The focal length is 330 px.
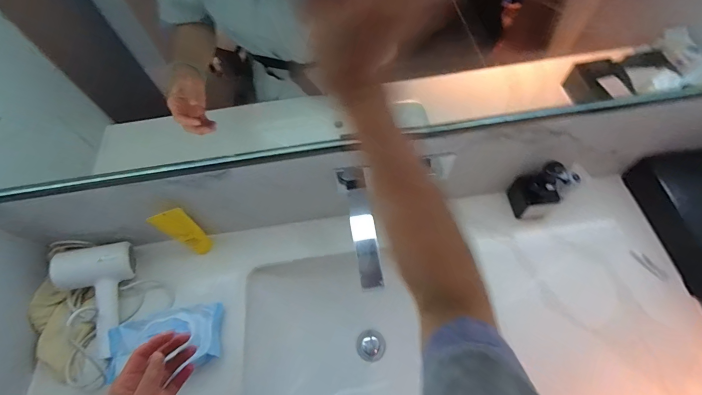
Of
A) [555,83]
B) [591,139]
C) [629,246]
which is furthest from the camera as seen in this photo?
[555,83]

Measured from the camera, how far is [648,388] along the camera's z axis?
0.56m

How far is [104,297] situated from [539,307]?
0.90 metres

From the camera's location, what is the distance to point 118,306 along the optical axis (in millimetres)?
660

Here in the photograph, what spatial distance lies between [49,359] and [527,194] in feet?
3.16

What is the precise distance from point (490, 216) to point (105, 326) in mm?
856

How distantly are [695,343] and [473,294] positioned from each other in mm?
573

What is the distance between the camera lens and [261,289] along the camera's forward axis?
2.167 feet

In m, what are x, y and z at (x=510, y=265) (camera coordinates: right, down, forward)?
(0.372, 0.159, 0.766)

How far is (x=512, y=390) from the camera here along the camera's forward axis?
8.48 inches

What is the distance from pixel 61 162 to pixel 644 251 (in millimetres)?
1359

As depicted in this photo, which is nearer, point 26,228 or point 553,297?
point 26,228

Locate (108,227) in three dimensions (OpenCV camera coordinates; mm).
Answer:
(-507, 63, 687)

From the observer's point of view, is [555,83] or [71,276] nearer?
[71,276]

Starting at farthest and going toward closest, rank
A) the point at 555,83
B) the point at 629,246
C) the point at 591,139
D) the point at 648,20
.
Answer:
the point at 648,20, the point at 555,83, the point at 629,246, the point at 591,139

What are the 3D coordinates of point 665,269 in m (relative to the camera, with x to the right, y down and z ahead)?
(0.581, 0.134, 0.608)

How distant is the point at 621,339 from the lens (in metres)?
0.61

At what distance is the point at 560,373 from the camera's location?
2.167ft

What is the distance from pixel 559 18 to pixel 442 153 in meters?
1.08

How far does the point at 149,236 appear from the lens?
71.3cm

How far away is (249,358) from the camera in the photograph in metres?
0.62

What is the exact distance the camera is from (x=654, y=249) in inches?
24.63

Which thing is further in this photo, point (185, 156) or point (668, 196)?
point (185, 156)
